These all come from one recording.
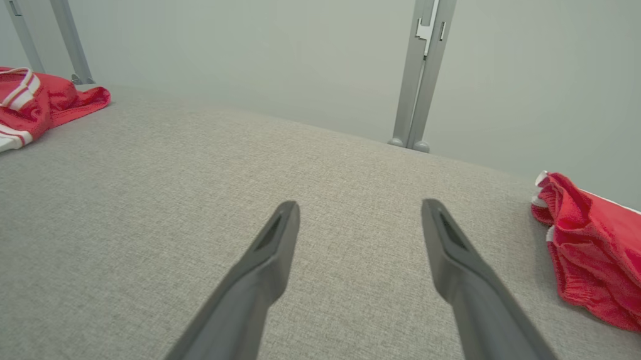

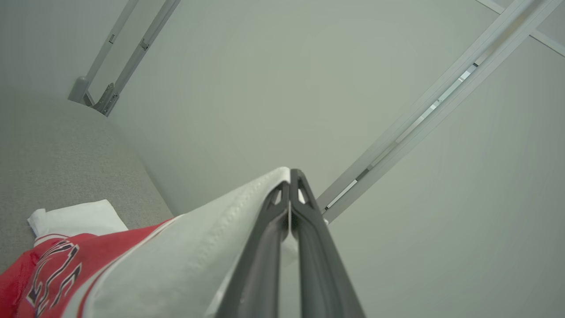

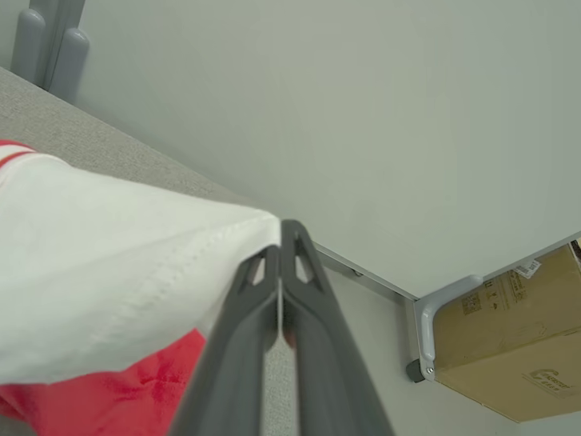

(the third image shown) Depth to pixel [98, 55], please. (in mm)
The camera is 576 mm from pixel [98, 55].

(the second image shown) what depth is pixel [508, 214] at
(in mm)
The camera is 437 mm from pixel [508, 214].

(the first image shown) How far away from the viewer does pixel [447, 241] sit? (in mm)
Looks like 84 mm.

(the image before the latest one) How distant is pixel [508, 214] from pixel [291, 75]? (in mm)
Best guess: 582 mm.

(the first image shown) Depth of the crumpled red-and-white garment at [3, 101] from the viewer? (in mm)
Depth: 366 mm.

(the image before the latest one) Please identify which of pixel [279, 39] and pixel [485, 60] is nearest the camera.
Should be pixel [485, 60].

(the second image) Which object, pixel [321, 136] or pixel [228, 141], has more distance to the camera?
Farther: pixel [228, 141]

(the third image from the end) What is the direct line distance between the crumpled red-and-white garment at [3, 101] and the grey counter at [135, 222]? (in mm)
~266 mm

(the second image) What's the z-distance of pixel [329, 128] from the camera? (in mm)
Roughly 558 mm from the viewpoint.

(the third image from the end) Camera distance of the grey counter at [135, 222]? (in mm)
Roughly 258 mm.

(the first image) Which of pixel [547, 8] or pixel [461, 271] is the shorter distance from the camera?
Pixel [461, 271] is the nearer one.

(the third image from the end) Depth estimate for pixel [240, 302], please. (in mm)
It's 72 mm away.

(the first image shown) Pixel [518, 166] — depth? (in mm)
About 633 mm from the camera.

